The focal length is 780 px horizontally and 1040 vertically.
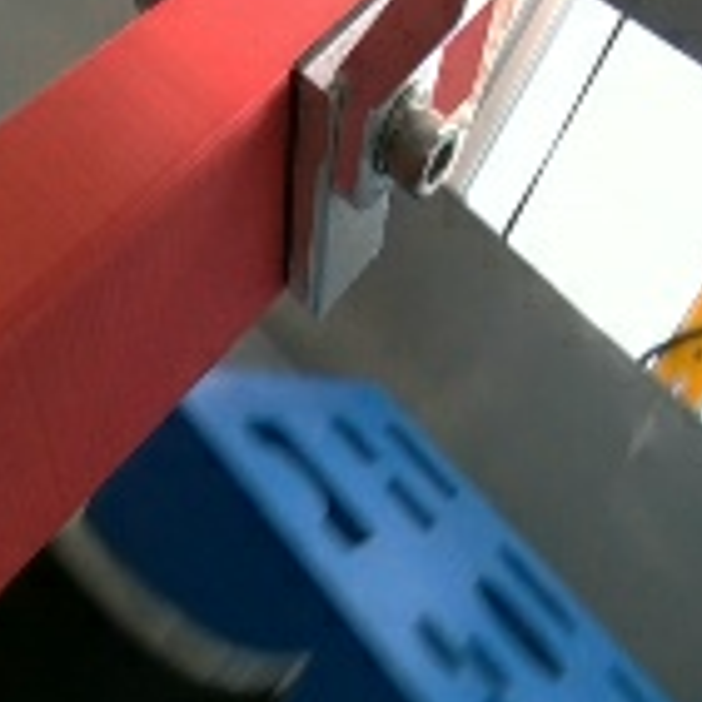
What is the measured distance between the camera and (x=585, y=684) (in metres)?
0.332

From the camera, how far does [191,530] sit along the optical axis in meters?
0.244

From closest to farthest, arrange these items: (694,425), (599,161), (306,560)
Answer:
1. (306,560)
2. (694,425)
3. (599,161)

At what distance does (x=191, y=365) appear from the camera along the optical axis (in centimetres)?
12.8

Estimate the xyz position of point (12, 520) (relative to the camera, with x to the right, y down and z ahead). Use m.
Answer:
(-0.048, 0.018, 0.105)

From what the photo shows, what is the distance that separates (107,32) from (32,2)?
0.245 feet

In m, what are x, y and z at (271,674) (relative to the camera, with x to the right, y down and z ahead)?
(-0.013, 0.040, 0.126)

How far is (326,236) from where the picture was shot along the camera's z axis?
13.0 centimetres

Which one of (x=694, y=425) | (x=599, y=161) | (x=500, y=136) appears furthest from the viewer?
(x=599, y=161)

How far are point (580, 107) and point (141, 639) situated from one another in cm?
63.2

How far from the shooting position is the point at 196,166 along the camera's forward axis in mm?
105

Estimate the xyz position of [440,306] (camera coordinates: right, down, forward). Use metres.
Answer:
(0.061, -0.024, 0.563)

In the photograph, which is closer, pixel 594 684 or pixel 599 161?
pixel 594 684

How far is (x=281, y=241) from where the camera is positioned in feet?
0.442

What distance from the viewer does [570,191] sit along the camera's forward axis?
697 millimetres

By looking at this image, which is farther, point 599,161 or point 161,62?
point 599,161

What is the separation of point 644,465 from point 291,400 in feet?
0.956

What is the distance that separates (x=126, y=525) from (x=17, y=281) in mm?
172

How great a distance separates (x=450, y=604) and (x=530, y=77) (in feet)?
1.470

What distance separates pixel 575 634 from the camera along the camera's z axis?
377mm

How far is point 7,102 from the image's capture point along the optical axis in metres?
0.399

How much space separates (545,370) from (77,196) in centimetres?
47.6
